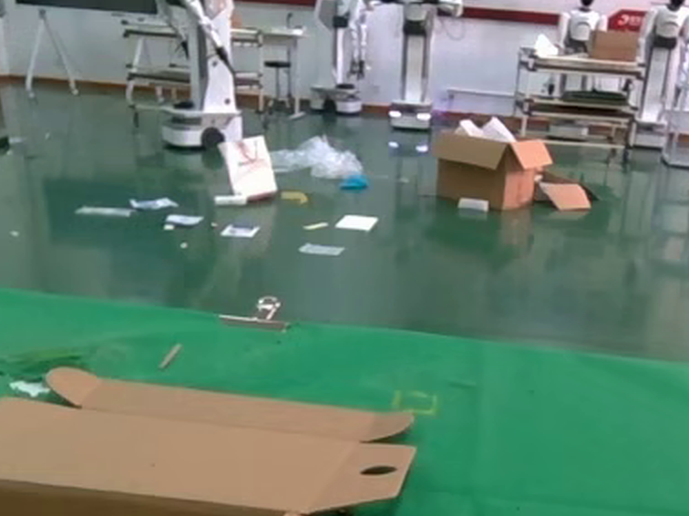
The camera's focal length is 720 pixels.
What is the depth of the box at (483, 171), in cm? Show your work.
True span: about 54.6 cm
Opposite edges: (438, 167), (534, 176)
Span in the image = sqrt((534 - 438)^2 + (176 - 167)^2) = 96 px
Depth = focal length * true span / span in the image = 720 * 54.6 / 96 = 409.5 cm
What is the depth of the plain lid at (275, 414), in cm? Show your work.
True span: about 29.4 cm
Opposite edges: (50, 385), (403, 431)
Span in the image = sqrt((403 - 50)^2 + (431 - 385)^2) = 356 px
Depth = focal length * true span / span in the image = 720 * 29.4 / 356 = 59.5 cm
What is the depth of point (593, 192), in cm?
442.5
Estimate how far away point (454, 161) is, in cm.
400.1
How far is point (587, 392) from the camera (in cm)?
65.6
